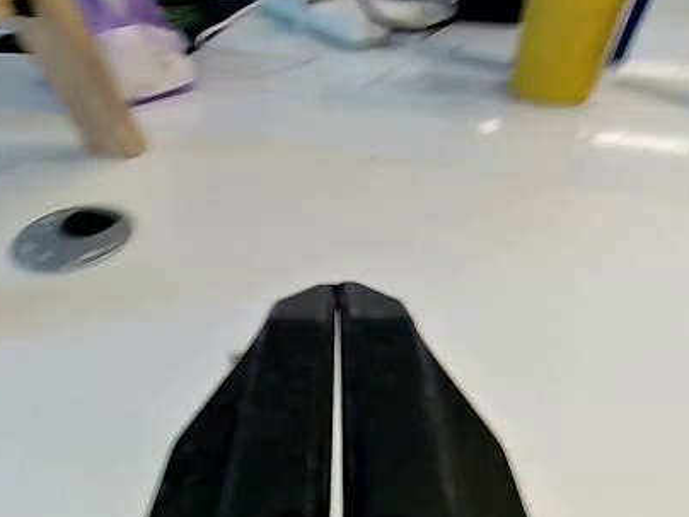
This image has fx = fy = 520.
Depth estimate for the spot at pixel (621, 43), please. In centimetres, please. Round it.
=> 42
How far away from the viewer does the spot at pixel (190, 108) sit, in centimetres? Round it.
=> 43
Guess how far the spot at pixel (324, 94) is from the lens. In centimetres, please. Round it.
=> 46
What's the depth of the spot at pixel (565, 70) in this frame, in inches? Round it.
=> 17
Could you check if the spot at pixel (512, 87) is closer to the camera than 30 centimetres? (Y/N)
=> N
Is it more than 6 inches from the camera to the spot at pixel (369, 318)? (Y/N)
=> N
